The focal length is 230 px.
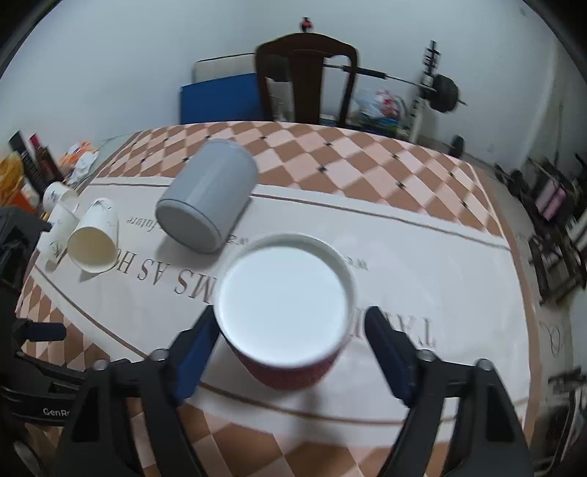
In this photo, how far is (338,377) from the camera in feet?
0.471

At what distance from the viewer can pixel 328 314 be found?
0.291 ft

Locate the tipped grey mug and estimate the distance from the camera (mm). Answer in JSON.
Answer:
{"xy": [206, 198], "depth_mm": 173}

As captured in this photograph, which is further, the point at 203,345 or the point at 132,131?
the point at 132,131

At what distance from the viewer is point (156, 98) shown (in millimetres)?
751

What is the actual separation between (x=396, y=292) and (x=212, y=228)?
6.65 inches

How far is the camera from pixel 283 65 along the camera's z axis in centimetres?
122.7

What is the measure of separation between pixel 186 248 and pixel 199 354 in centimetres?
15.4

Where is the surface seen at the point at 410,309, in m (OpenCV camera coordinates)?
(0.104, 0.053, 0.172)

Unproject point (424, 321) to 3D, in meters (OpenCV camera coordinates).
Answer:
(0.116, 0.063, 0.165)

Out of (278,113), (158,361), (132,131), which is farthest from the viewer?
(278,113)

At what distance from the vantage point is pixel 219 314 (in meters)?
0.089

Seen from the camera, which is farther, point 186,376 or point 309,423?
point 309,423

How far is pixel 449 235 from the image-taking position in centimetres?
22.0

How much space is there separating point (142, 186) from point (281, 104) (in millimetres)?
2027

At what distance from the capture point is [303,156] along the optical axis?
30.5cm

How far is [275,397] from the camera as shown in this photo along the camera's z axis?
135 mm

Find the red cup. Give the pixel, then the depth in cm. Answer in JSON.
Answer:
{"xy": [290, 323], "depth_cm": 8.8}

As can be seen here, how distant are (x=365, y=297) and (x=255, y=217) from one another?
0.137m
